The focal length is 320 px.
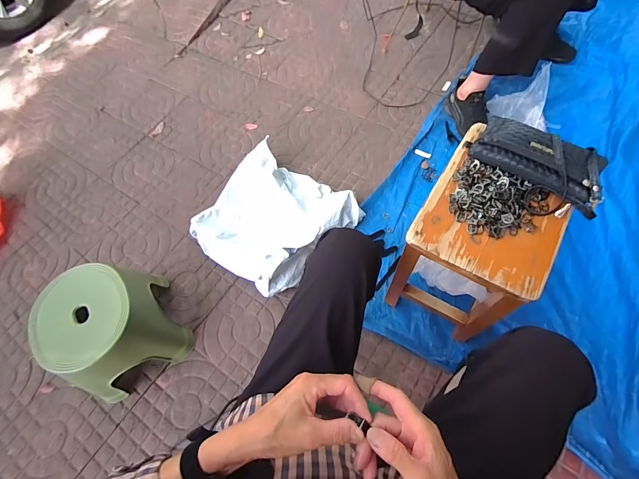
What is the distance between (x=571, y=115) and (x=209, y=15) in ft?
5.477

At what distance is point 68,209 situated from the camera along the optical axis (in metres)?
1.238

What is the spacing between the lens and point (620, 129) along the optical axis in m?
1.113

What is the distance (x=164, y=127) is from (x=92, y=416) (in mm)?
1074

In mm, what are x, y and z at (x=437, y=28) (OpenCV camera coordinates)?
(527, -942, 1447)

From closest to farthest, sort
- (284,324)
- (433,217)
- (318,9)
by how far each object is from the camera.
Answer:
1. (284,324)
2. (433,217)
3. (318,9)

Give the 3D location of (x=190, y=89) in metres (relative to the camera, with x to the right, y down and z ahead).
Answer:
(-0.578, -0.670, 1.451)

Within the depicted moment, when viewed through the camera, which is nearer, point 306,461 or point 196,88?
point 306,461

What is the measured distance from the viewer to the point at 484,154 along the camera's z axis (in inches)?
23.75

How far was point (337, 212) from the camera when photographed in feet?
3.147

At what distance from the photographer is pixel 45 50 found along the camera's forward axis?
1842 millimetres

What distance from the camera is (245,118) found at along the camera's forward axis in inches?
52.41

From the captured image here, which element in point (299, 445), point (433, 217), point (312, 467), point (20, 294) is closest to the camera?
point (299, 445)

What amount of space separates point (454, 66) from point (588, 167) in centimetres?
105.1

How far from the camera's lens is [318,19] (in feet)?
5.141

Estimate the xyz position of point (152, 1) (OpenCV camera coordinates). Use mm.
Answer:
(-895, -1273, 1738)

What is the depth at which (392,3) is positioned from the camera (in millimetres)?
1521

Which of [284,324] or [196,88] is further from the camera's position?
[196,88]

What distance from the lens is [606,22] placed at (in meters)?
1.381

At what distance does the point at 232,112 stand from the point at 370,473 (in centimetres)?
136.2

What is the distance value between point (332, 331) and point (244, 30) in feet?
5.403

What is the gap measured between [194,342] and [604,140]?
1.477 metres
